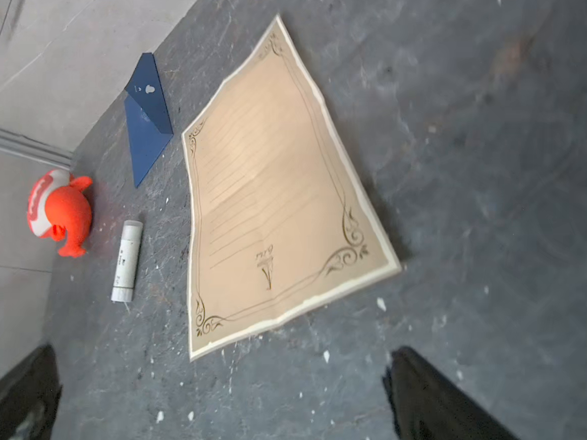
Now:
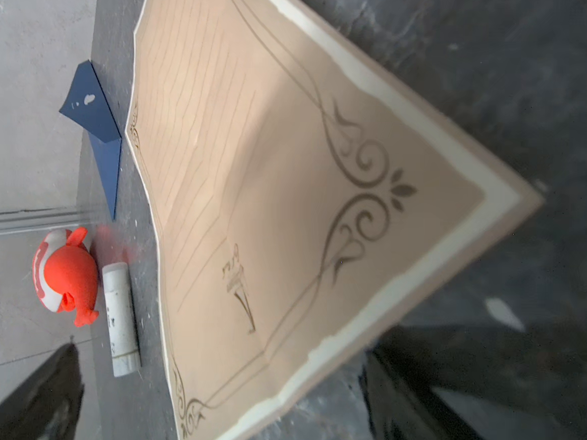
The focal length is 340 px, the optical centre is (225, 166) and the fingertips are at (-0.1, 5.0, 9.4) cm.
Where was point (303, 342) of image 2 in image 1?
[302, 296]
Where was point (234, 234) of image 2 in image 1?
[272, 240]
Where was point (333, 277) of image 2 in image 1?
[326, 274]
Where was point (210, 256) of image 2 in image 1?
[248, 245]
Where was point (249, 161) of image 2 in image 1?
[296, 210]
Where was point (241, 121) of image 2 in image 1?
[297, 189]
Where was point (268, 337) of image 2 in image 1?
[279, 293]
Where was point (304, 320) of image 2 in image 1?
[306, 287]
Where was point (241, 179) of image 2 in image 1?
[287, 216]
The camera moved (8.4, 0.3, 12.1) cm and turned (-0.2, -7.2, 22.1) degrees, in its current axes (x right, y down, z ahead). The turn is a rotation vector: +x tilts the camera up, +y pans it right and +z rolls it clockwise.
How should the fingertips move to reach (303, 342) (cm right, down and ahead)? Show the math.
Match in image 1: (302, 296)
Lens distortion: small, but non-square pixels can throw off triangulation
Depth by eye ≈ 9.9 cm
Right of the camera ≈ 2.3 cm
Down from the camera ≈ 4.8 cm
Offset = (right, down, depth) − fingertips = (2.3, 4.8, 9.9) − (-0.1, 5.0, 9.4) = (2.4, -0.2, 0.5) cm
If I closed now, would that point be between the fingertips? maybe
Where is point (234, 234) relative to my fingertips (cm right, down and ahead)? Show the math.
Match in image 1: (272, 240)
Lens distortion: small
Corrected for the turn = (272, 240) rotated by (0.2, 7.2, -22.1) degrees = (341, 209)
Shift in x = 341 − 234 = 107 px
Pixels from centre = 341 − 225 = 116 px
Depth = (focal length × move right − pixels from centre × move ahead) / shift = (340 × 8.4 − 116 × 12.1) / 107 = (2856 − 1403.6) / 107 = 1452.4 / 107 = 13.6 cm
Right of the camera = (x − centre x) × depth / focal length = (234 − 225) × 13.6 / 340 = 0.4 cm
Down from the camera = (y − centre y) × depth / focal length = (234 − 166) × 13.6 / 340 = 2.7 cm
Offset = (right, down, depth) − fingertips = (0.4, 2.7, 13.6) − (-0.1, 5.0, 9.4) = (0.5, -2.3, 4.2) cm
If I closed now, would that point be between the fingertips? no
